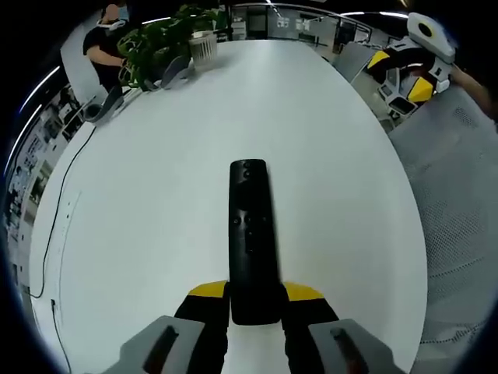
From the image, the width of the long black remote is estimated at 3.5 centimetres.
Along the camera's viewing axis, the long black remote is 10.3 centimetres out.
